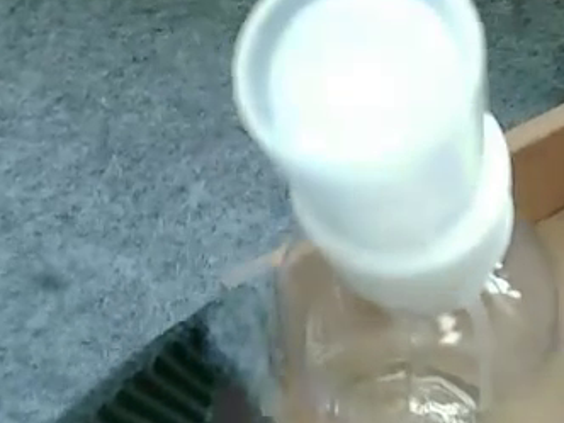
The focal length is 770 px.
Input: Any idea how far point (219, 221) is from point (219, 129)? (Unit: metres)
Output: 0.033 metres
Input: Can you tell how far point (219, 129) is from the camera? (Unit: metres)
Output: 0.241 metres
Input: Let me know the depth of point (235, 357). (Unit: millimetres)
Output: 116 millimetres
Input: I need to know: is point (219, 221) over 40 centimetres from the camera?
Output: no
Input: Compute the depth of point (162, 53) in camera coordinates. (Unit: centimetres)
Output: 26.3 centimetres
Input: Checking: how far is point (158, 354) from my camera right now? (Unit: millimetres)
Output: 112 millimetres
